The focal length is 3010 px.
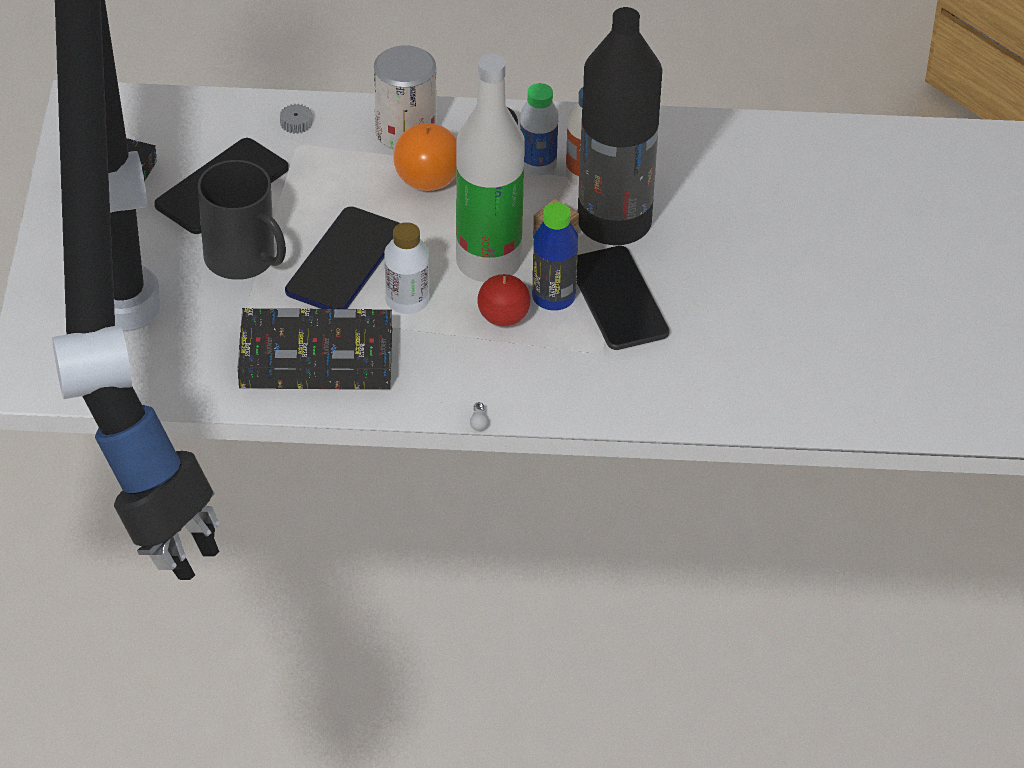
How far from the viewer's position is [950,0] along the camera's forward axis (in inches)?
191.50

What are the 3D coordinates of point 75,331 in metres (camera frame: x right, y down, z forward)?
(-0.427, -0.051, 2.950)

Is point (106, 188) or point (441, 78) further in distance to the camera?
point (441, 78)

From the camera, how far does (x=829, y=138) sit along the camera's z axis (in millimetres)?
3652

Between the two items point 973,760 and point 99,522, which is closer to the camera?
point 973,760

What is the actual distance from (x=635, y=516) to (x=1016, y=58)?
105.4cm

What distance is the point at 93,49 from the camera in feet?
10.256

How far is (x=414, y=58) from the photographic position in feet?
11.721

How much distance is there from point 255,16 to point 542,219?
1.747 metres

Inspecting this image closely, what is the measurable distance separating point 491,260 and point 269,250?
257mm

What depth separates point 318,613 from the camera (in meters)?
4.242

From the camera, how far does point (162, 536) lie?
2.985m

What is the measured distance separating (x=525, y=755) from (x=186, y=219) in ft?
3.201

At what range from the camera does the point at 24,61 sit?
503.0 centimetres

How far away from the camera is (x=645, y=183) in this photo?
3464 millimetres

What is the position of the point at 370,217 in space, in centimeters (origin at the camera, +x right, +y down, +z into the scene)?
(-16.6, -19.5, 353.2)

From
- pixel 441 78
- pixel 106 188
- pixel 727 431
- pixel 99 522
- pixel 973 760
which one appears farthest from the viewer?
pixel 441 78
